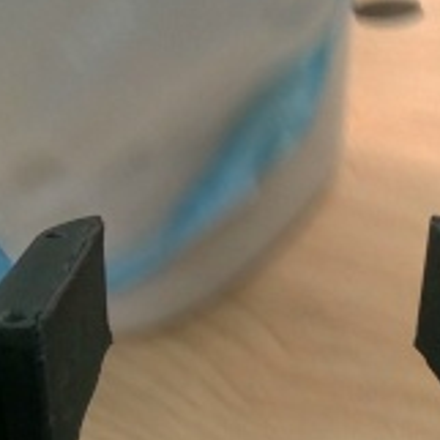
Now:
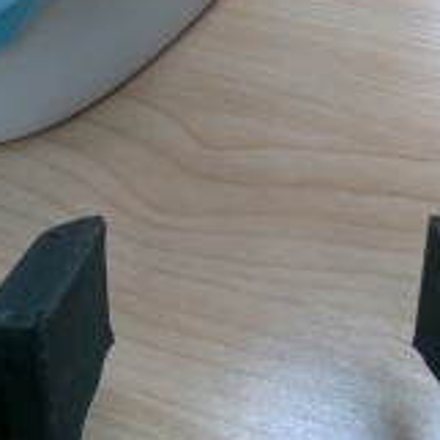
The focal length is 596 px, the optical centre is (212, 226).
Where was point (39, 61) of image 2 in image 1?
[171, 281]
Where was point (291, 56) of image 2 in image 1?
[361, 275]
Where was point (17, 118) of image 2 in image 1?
[148, 318]
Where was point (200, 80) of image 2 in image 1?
[288, 291]
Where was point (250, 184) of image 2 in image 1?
[324, 386]
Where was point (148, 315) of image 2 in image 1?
out of view
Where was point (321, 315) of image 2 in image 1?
out of view
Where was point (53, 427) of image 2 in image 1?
on the gripper
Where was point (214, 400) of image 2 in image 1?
out of view
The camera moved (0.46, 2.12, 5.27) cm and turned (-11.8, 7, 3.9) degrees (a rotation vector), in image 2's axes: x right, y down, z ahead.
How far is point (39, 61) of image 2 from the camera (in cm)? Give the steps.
Same point in image 1: (171, 281)
Lens distortion: small
Corrected for the turn = (171, 281) rotated by (11.8, -7, -3.9) degrees = (96, 163)
Parallax in y = 163 - 61 = 102 px
Pixels from centre = 163 - 226 = -63 px
Depth = (focal length × move down - pixels from centre × move ahead) / parallax = (596 × 2.12 - (-63) × 5.27) / 102 = (1263.52 - (-332.01)) / 102 = 1595.53 / 102 = 15.6 cm
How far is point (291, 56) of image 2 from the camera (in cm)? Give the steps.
Same point in image 1: (361, 275)
Lens distortion: small
Corrected for the turn = (361, 275) rotated by (11.8, -7, -3.9) degrees = (285, 144)
Parallax in y = 144 - 56 = 88 px
Pixels from centre = 144 - 226 = -82 px
Depth = (focal length × move down - pixels from centre × move ahead) / parallax = (596 × 2.12 - (-82) × 5.27) / 88 = (1263.52 - (-432.14)) / 88 = 1695.66 / 88 = 19.3 cm
